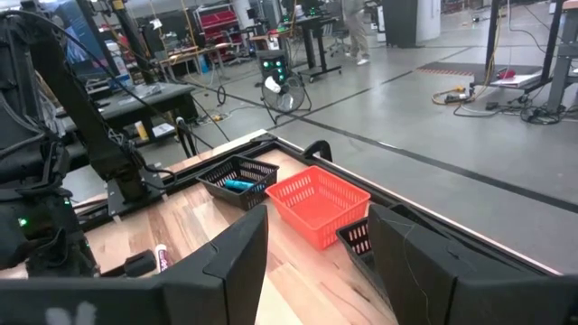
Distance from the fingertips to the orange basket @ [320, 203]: 17.0 inches.
